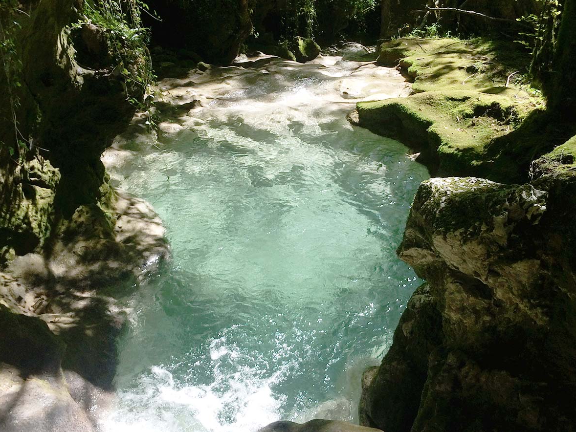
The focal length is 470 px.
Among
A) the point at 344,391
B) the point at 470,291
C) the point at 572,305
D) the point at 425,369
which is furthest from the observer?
the point at 344,391

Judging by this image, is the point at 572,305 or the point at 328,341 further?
the point at 328,341

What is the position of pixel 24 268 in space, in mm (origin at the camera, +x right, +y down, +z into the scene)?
(-2246, 448, 3999)

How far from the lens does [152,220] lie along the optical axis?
558 centimetres

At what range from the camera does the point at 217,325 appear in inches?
174

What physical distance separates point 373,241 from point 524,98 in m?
3.02

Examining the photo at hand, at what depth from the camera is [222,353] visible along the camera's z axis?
413cm

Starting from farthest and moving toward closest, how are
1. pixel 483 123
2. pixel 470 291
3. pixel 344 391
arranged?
pixel 483 123 > pixel 344 391 > pixel 470 291

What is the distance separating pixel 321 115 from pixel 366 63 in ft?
13.5

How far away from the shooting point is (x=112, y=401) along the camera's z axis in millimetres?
3509

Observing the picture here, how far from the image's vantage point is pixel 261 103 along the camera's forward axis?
30.7ft

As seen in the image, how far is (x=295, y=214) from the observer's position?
239 inches

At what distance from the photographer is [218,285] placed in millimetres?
4901

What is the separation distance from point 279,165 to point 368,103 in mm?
2127

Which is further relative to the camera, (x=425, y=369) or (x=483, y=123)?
(x=483, y=123)

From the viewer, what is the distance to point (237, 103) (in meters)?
9.33

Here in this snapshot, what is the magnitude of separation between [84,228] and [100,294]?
754mm

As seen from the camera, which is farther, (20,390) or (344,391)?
(344,391)

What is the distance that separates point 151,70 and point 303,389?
12.7ft

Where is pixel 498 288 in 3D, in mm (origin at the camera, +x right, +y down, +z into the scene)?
(926, 320, 2106)

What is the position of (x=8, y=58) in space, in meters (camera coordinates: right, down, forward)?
(-1.90, -1.07, 3.19)

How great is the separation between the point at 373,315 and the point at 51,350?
279 cm

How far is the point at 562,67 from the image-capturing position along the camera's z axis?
466cm
